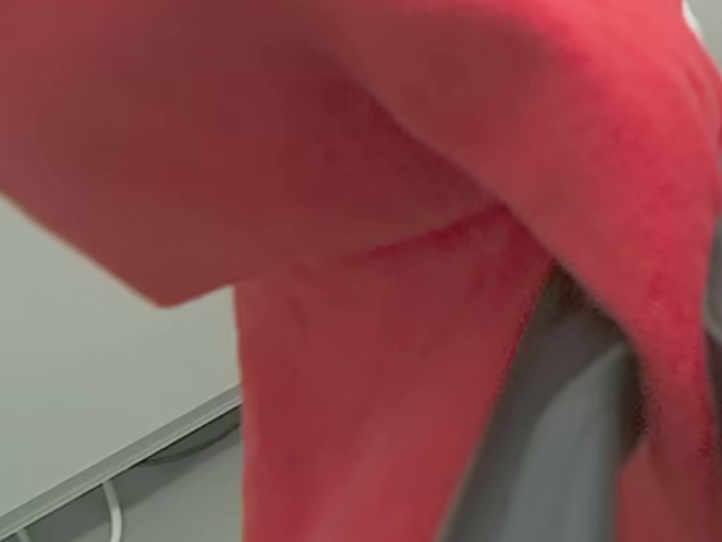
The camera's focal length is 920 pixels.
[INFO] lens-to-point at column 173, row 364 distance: 807mm.
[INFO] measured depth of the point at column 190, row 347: 806mm.
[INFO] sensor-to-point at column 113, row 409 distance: 796mm.
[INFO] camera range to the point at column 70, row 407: 778mm.
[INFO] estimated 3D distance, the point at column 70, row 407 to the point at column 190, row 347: 86mm.
